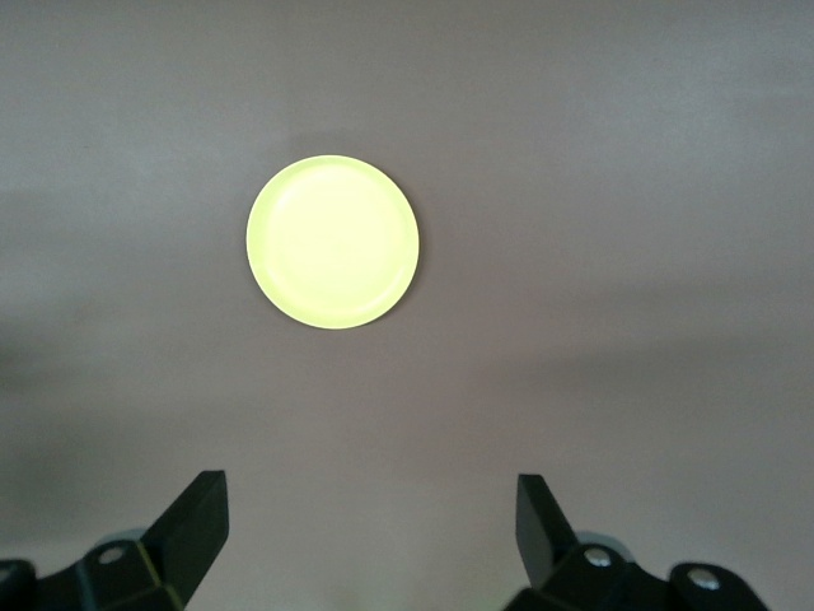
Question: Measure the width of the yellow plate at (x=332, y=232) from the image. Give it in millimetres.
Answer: ~182 millimetres

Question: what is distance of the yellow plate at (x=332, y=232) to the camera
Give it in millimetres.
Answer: ~532 millimetres

